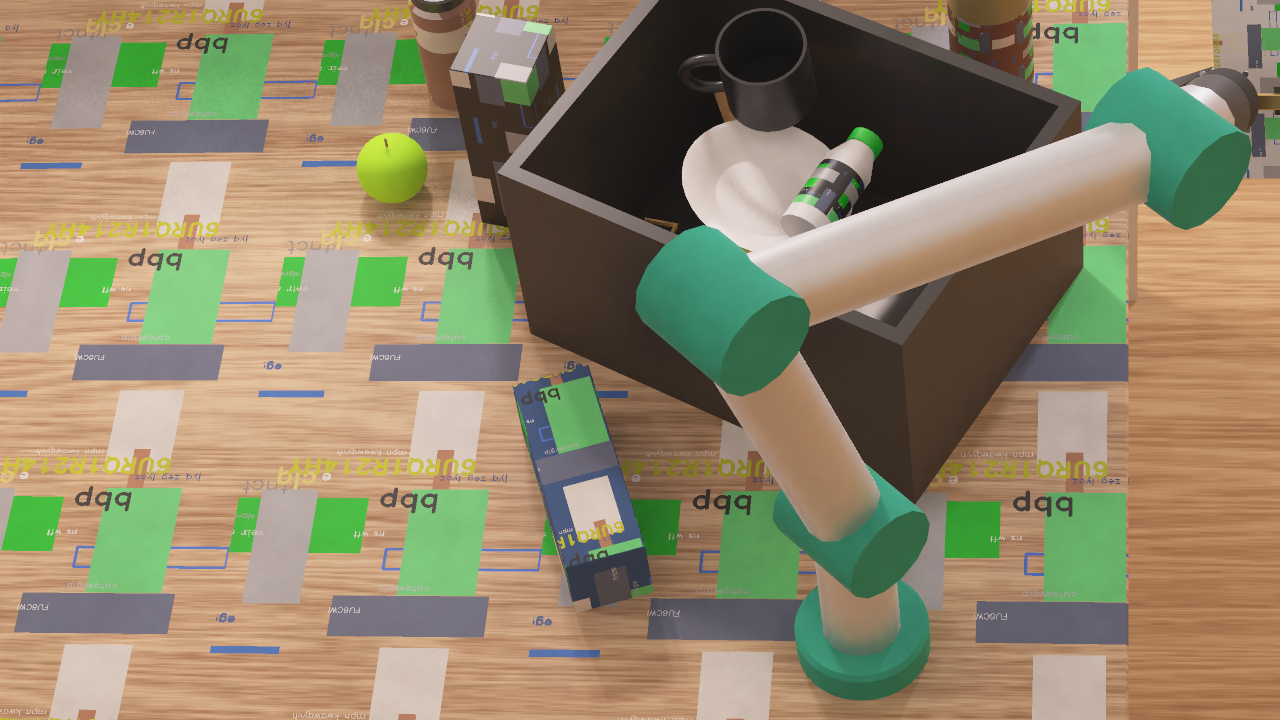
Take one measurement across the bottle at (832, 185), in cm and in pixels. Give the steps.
Real span: about 4.4 cm
Edge pixels: (813, 172), (855, 201)
Span in the image = sqrt((855 - 813)^2 + (201 - 172)^2) = 51 px
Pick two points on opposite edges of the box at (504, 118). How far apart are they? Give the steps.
Real span: about 8.1 cm
Edge pixels: (461, 126), (548, 110)
Span in the image = sqrt((548 - 461)^2 + (126 - 110)^2) = 88 px
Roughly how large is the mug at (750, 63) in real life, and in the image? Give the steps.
Real span: about 10.4 cm
Edge pixels: (721, 31), (800, 119)
Span in the image = sqrt((800 - 721)^2 + (119 - 31)^2) = 118 px
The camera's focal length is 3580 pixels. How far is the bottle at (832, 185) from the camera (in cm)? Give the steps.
Depth = focal length * real span / span in the image = 3580 * 4.4 / 51 = 308.9 cm
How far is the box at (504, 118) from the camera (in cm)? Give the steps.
Depth = focal length * real span / span in the image = 3580 * 8.1 / 88 = 329.5 cm
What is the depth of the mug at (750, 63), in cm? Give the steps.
Depth = focal length * real span / span in the image = 3580 * 10.4 / 118 = 315.5 cm
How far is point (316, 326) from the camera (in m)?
3.259
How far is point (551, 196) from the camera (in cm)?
303.3
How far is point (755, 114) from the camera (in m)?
3.121
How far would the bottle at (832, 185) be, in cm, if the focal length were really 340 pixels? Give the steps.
Depth = focal length * real span / span in the image = 340 * 4.4 / 51 = 29.3 cm
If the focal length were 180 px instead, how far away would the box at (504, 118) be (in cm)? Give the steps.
Depth = focal length * real span / span in the image = 180 * 8.1 / 88 = 16.6 cm
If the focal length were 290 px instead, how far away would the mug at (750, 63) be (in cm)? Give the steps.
Depth = focal length * real span / span in the image = 290 * 10.4 / 118 = 25.6 cm
